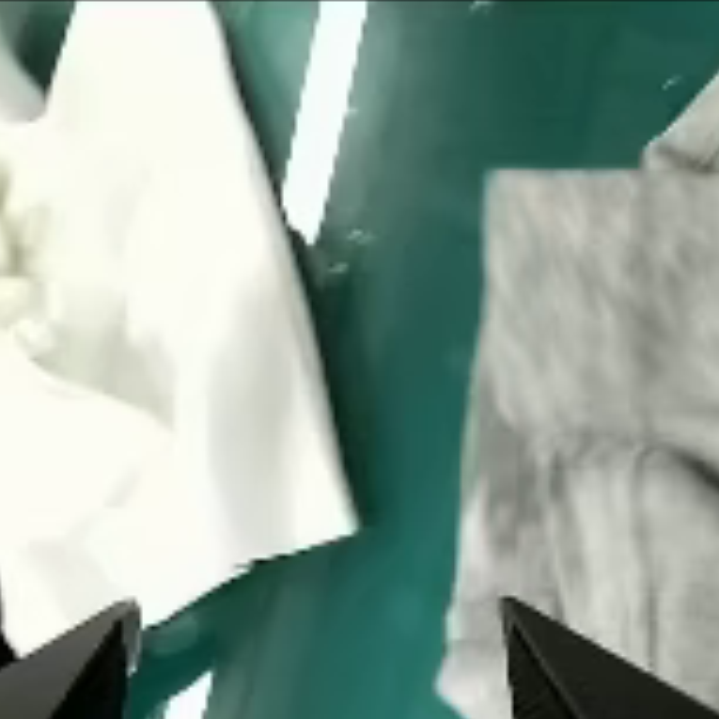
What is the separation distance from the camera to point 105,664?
14.2 centimetres

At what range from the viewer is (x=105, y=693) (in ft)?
0.468

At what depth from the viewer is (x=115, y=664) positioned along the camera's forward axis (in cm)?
14.6

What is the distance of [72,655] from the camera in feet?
0.447
